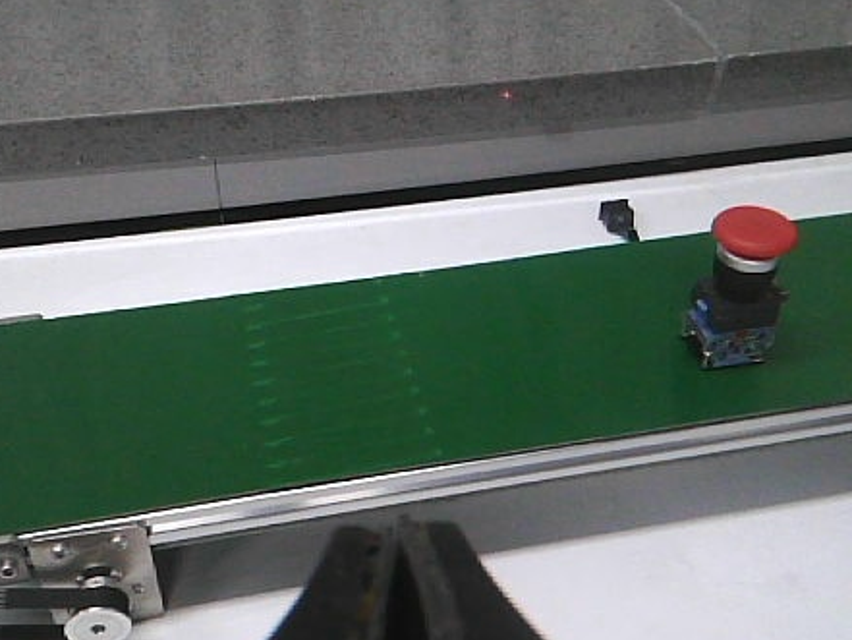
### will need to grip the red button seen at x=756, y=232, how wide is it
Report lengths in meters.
0.037 m

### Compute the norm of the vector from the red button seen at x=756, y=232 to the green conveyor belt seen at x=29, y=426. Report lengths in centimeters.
35.3 cm

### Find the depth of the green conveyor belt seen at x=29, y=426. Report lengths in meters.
0.453 m

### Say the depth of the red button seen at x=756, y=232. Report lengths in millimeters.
442 mm

